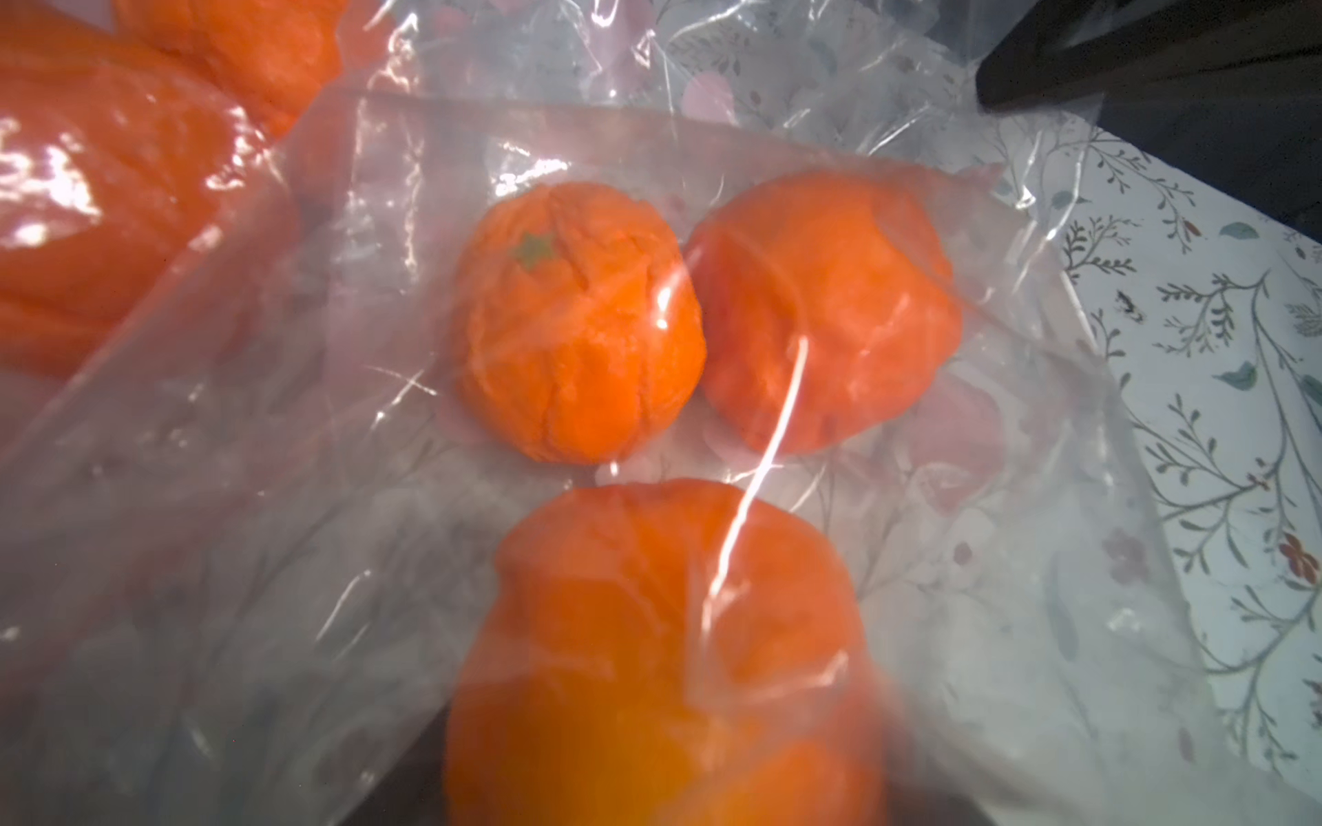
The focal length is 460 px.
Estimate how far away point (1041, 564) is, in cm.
15.2
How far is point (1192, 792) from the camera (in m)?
0.132
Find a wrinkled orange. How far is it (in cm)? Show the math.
Position in the image: (575, 316)
Edge pixels: (555, 185), (593, 463)
Apparent span = √((593 - 555)² + (463 - 185)²) = 281 px
Actual span ≈ 6.2 cm
Depth = focal length × actual span / apparent span = 460 × 6.2 / 281 = 10.1 cm
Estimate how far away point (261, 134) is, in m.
0.106
